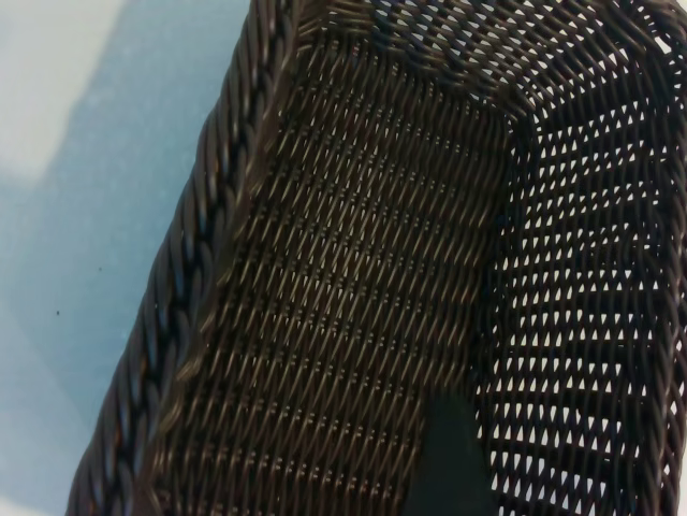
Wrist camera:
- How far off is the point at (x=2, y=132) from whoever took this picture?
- Maybe 23.7 centimeters.
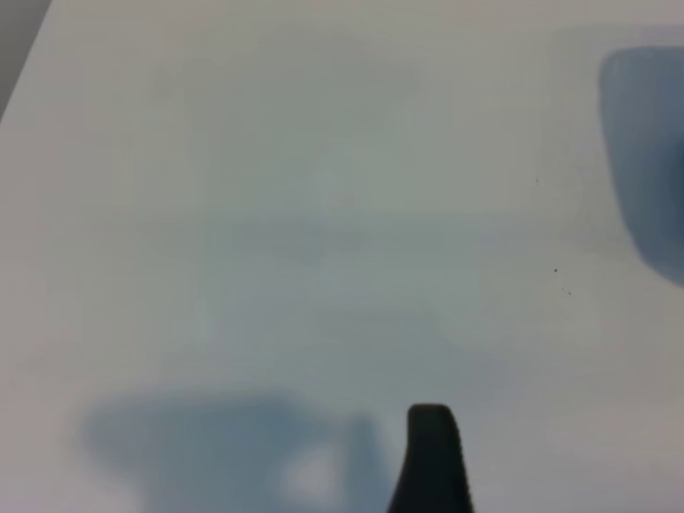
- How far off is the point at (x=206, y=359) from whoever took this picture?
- Maybe 31.8 centimeters.
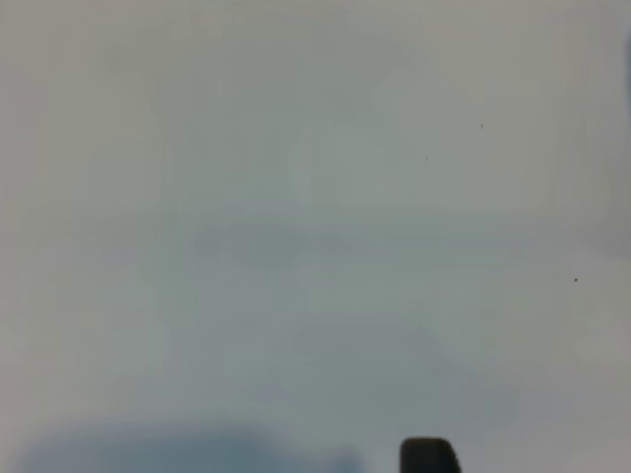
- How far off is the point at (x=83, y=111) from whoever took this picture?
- Maybe 41.0 centimeters.
